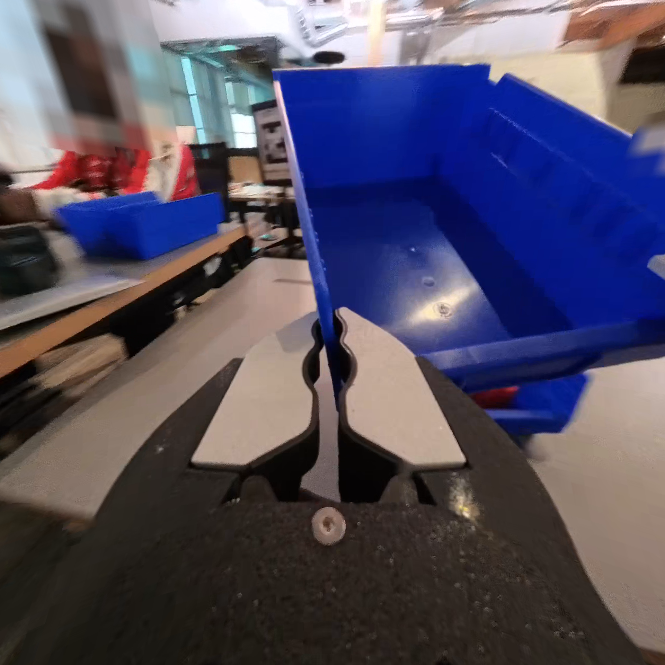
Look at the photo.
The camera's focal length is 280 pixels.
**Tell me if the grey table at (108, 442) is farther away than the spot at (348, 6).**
no

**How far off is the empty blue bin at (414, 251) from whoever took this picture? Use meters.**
That's 0.262 m.

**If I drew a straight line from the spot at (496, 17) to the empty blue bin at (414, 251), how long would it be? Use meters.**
6.560 m or so.

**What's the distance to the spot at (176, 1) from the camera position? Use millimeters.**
3952 mm.

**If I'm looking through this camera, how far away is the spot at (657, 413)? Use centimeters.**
Looks like 38.2 cm.

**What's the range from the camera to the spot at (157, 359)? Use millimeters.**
Roughly 479 mm from the viewpoint.

